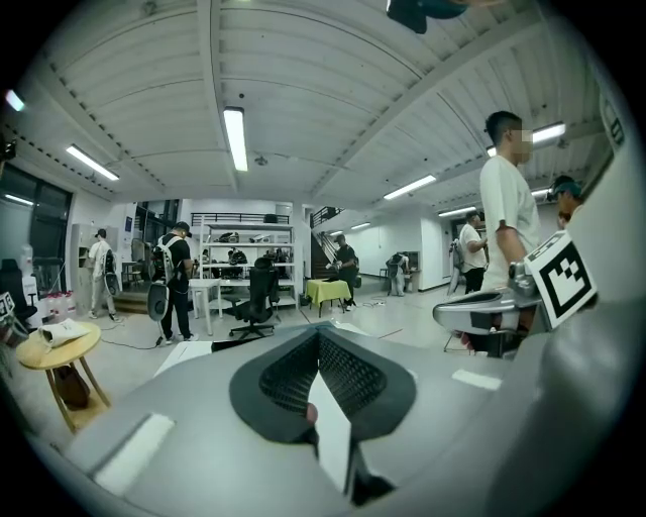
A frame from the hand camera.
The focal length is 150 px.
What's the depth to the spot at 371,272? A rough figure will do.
609 cm
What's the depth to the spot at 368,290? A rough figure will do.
469 cm
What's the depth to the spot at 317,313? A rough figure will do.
297 cm
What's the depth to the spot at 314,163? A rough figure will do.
235 cm
